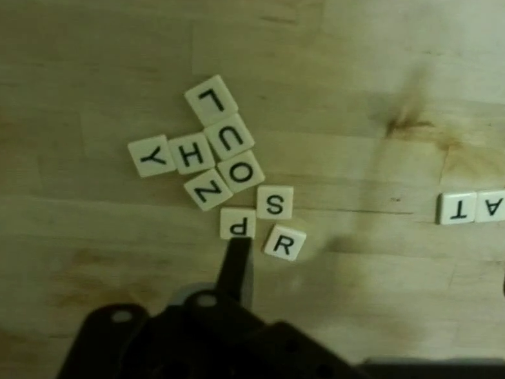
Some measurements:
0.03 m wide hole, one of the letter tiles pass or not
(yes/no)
yes

